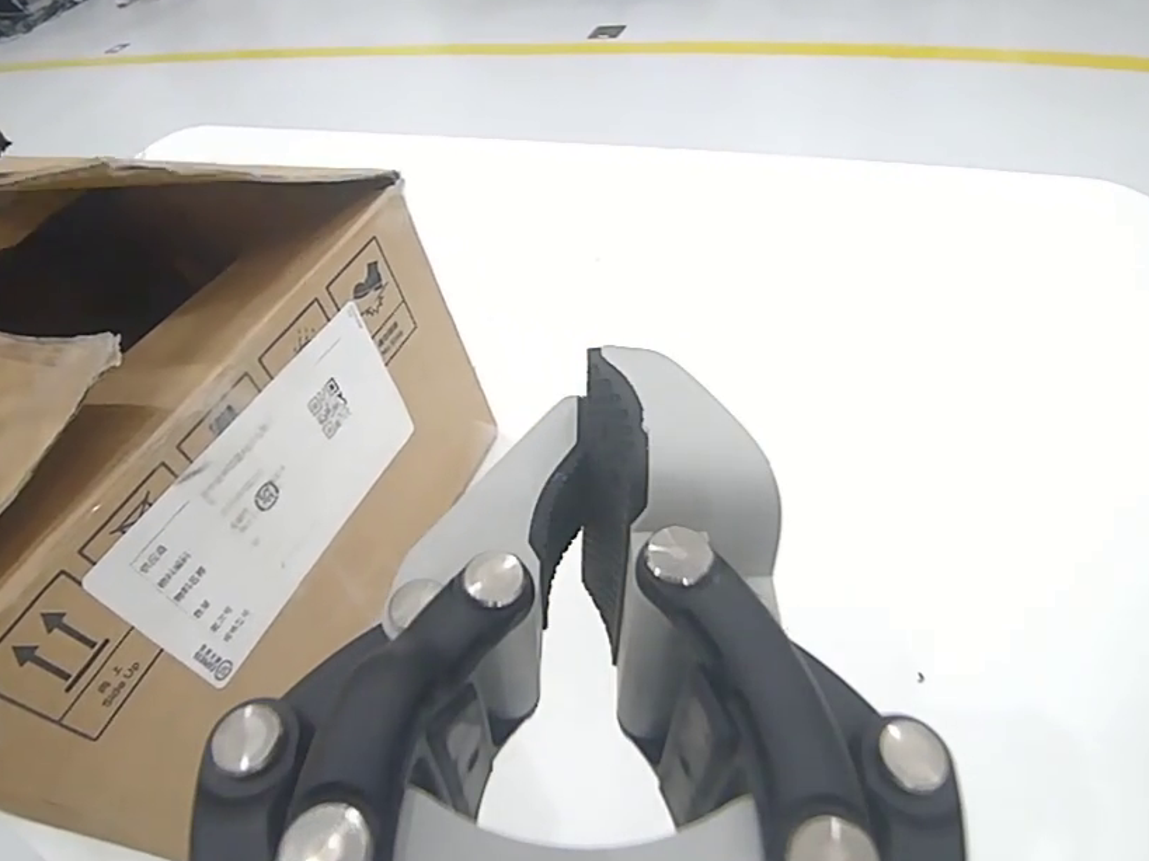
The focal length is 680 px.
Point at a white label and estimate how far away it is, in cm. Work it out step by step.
Pixel: (211, 564)
Edges: (150, 637), (373, 341)
Apparent size = √((373 − 150)² + (637 − 341)²) = 371 px
Actual size ≈ 12.4 cm
Depth = focal length × actual size ÷ apparent size = 680 × 12.4 ÷ 371 = 22.7 cm
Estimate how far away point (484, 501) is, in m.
0.102
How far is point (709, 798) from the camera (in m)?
0.078
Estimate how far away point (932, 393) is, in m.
0.358
